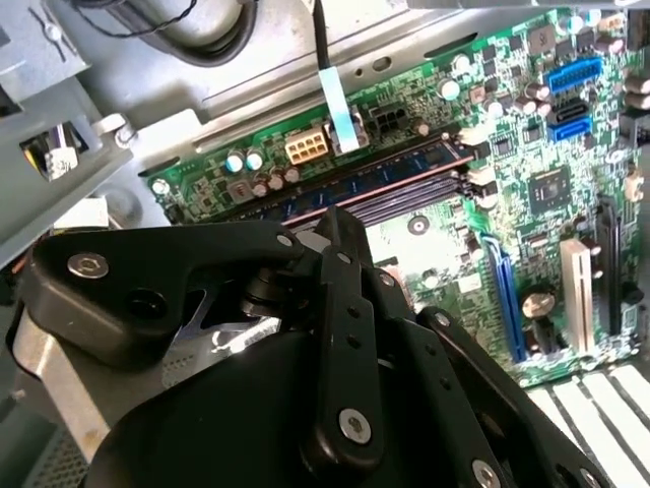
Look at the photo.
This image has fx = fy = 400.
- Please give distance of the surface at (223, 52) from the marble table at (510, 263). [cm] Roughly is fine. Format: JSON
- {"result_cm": null}
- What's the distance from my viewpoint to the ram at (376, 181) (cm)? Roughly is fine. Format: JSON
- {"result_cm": 18}
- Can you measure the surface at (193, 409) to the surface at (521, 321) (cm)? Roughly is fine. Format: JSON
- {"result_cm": 25}
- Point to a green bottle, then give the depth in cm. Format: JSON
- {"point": null, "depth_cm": null}
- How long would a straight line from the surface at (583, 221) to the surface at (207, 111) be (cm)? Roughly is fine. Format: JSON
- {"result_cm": 21}
